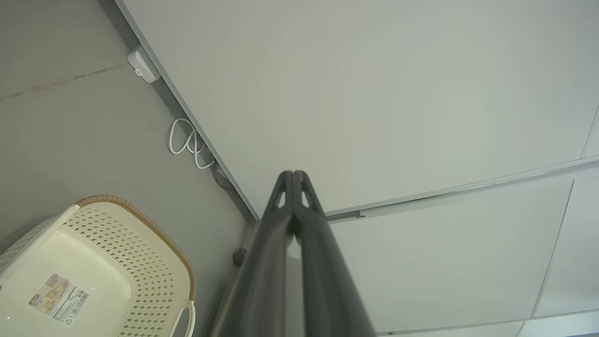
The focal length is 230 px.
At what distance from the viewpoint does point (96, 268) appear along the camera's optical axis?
1.400ft

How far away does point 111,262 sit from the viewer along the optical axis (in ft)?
1.476

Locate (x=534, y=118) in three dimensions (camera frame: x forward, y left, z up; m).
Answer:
(0.650, -0.693, 0.130)

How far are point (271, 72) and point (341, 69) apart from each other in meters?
0.196

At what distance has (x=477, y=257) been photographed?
1015 mm

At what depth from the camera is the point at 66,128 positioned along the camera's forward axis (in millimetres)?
448

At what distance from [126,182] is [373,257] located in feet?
3.350

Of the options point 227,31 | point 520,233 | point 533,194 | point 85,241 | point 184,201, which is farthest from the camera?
point 520,233

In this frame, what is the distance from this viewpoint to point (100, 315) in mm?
410

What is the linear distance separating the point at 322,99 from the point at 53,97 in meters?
0.622

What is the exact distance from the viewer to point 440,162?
76.7 centimetres

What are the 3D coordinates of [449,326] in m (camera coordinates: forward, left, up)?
(1.420, -0.954, -1.057)

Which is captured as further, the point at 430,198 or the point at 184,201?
the point at 430,198

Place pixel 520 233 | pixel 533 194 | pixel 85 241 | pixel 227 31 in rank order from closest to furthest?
pixel 85 241 → pixel 227 31 → pixel 533 194 → pixel 520 233

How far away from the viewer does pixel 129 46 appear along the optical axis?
0.652 m

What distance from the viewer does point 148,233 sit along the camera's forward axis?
0.421 m

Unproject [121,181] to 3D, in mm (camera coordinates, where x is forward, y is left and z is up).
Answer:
(537, 434, -47)

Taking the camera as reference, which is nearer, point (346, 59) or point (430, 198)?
point (346, 59)

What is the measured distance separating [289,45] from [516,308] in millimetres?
1854

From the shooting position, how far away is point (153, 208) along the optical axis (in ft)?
1.969

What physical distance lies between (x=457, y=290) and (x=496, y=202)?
651mm

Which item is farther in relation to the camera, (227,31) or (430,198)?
(430,198)

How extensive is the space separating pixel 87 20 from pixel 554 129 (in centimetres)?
134.6
